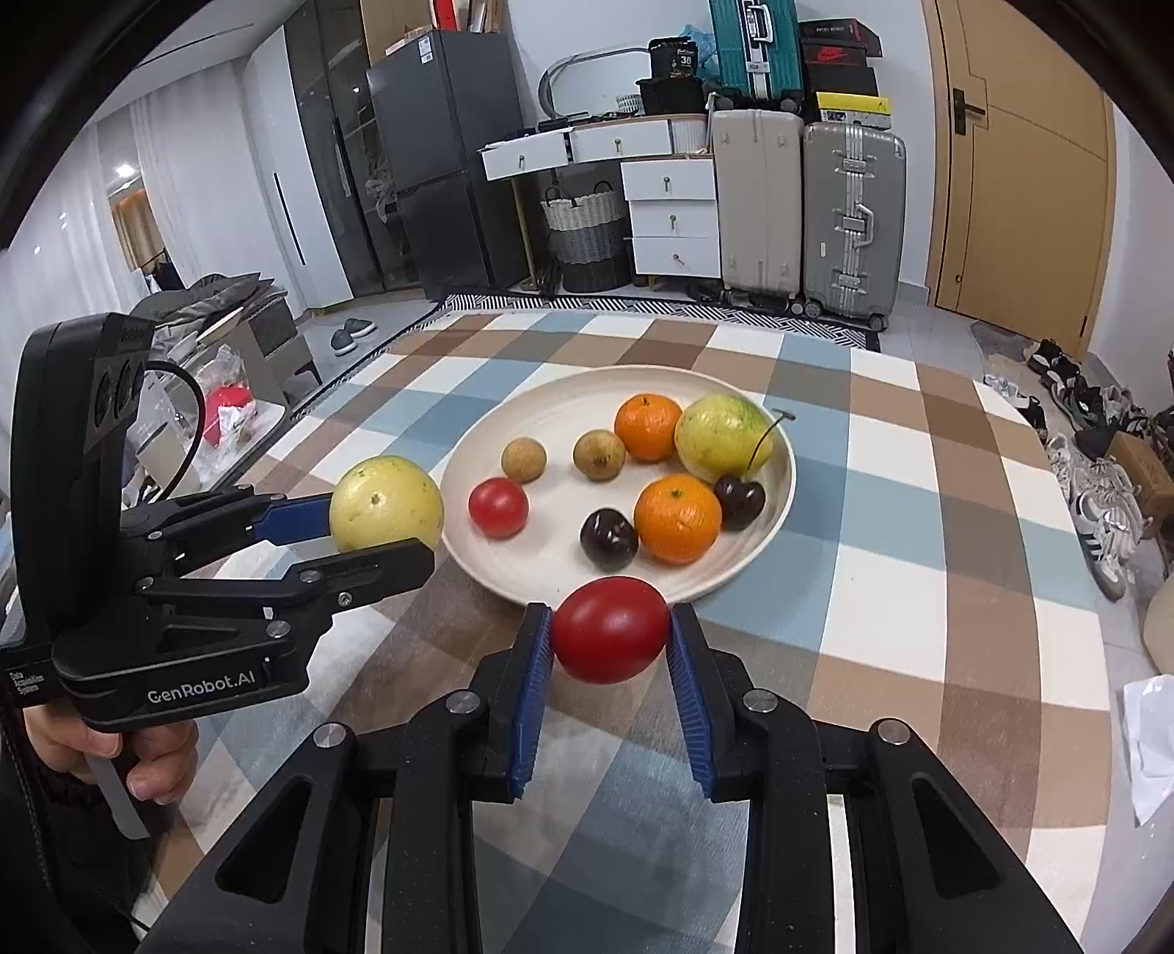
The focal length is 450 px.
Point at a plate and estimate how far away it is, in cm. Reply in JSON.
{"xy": [540, 564], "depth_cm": 24.7}
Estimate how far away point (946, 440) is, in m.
0.282
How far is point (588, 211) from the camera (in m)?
1.697
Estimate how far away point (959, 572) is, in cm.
20.4
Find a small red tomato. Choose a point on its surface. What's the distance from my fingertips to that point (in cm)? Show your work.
Where the fingertips would meet: pixel (612, 632), depth ~ 12.9 cm
Small red tomato: pixel (499, 508), depth ~ 24.6 cm
Ahead = object depth - fingertip depth = 24.6 - 12.9 = 11.7 cm
Right of the fingertips ~ -6.2 cm
Down from the fingertips ~ -3.7 cm
Straight-line distance = sqrt(ahead**2 + right**2 + down**2) = sqrt(11.7**2 + (-6.2)**2 + (-3.7)**2) = 13.7 cm
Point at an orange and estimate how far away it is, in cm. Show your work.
Location: (679, 511)
Edge pixels: (644, 489), (710, 545)
Size in pixels = sqrt((710 - 644)**2 + (545 - 489)**2) = 87 px
Physical size ~ 4.3 cm
Distance = focal length * physical size / size in pixels = 450 * 4.3 / 87 = 22.2 cm
